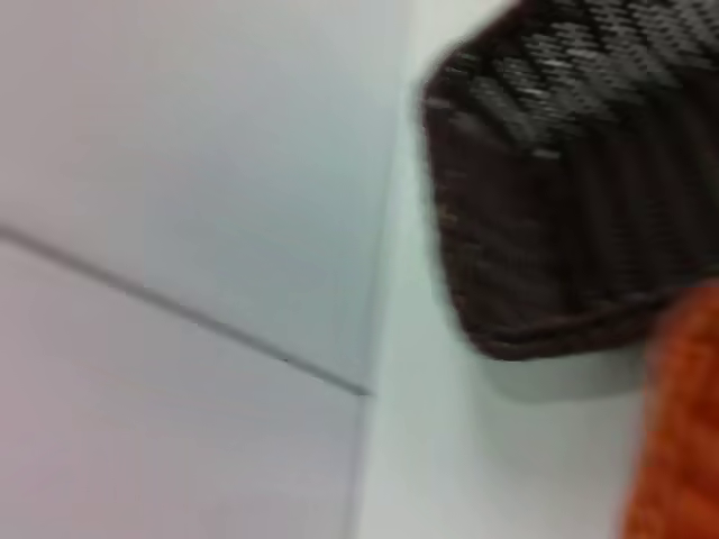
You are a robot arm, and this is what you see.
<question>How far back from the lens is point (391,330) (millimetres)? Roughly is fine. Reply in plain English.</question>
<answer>Point (391,330) is at a depth of 531 mm.</answer>
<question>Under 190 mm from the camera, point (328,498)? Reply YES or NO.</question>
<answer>NO.</answer>
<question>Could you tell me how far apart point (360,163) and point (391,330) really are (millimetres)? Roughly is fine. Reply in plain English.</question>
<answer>Between point (360,163) and point (391,330), the distance is 150 mm.</answer>
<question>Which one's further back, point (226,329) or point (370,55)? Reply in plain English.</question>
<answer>Of point (226,329) and point (370,55), the more remote from the camera is point (370,55).</answer>
